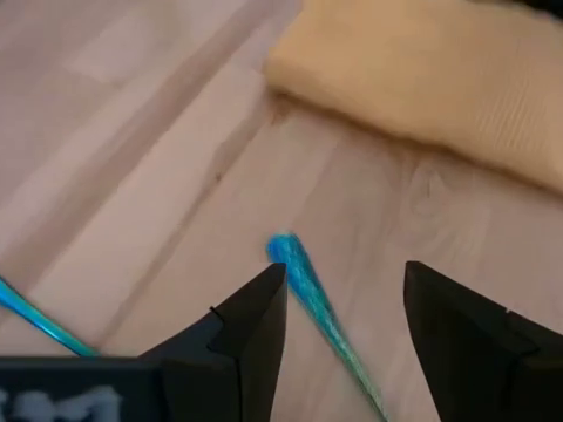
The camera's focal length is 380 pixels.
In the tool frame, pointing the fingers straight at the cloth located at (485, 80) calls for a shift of 9 centimetres to the right and 5 centimetres up.
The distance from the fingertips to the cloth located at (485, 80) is 17 centimetres.
